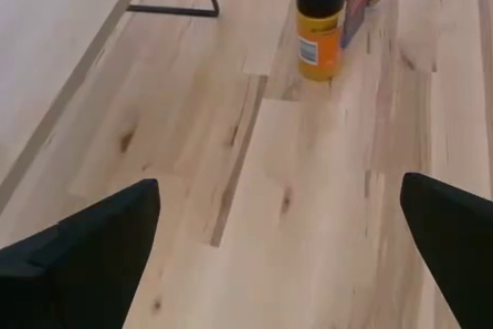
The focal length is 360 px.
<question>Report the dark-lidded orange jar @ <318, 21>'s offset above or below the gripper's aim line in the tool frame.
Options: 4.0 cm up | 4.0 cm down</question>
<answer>4.0 cm up</answer>
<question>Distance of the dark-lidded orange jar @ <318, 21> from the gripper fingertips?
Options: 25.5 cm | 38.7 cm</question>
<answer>25.5 cm</answer>
